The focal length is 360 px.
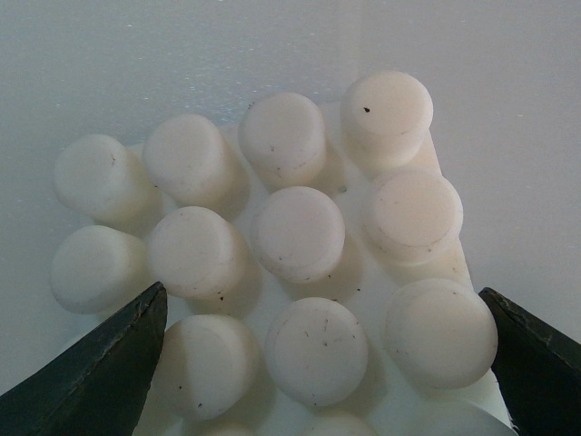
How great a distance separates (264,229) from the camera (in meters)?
0.10

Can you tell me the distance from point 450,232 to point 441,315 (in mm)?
21

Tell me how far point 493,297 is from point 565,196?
0.173 ft

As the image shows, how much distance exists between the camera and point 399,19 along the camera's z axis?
5.56 inches

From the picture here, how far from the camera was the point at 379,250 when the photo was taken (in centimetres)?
10.9

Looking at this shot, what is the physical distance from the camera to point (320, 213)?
0.10 metres

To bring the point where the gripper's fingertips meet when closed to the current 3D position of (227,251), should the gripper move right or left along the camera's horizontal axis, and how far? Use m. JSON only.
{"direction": "left", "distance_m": 0.025}

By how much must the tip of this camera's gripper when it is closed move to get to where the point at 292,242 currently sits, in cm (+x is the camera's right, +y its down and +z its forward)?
(-0.7, -1.7, -0.4)

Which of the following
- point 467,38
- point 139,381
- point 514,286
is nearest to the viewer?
point 139,381

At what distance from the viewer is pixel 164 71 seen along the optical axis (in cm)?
15.4

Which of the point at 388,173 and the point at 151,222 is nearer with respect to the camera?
the point at 388,173

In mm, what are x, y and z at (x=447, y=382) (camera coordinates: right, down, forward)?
(35, 36, 81)

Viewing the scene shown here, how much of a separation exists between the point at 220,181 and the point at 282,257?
0.114 ft

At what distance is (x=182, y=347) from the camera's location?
3.66 inches

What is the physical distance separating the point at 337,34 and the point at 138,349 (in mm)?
133

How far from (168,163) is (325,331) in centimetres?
6.6

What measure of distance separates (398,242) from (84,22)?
17.5cm

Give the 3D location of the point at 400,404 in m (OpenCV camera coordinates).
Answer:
(0.030, 0.050, 0.098)

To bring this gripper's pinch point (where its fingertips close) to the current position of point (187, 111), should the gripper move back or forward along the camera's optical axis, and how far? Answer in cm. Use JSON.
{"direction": "forward", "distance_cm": 4.7}

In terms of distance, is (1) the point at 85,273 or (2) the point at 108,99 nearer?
(1) the point at 85,273

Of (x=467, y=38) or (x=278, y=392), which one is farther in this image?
(x=467, y=38)

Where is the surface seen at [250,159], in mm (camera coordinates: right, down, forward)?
(-12, -19, 108)

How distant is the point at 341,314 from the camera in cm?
8.9

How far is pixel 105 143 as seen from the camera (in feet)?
0.37

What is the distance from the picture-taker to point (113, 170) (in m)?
0.11

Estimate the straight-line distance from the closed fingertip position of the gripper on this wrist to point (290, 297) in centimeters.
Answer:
1.3

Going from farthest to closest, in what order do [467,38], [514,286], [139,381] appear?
[467,38], [514,286], [139,381]
